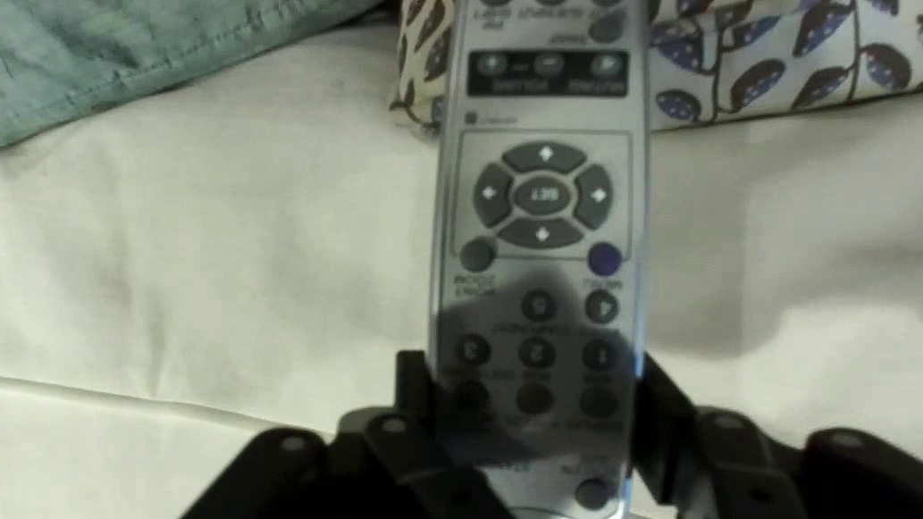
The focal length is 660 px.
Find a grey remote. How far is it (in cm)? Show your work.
Pixel: (541, 179)
Edges: (433, 262), (643, 268)
Apparent span = sqrt((643 - 433)^2 + (268 - 262)^2) = 210 px
Real span: about 4.7 cm
Depth = focal length * real span / apparent span = 660 * 4.7 / 210 = 14.8 cm
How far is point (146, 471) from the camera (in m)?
0.322
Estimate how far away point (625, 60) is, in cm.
15.2
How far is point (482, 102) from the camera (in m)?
0.154
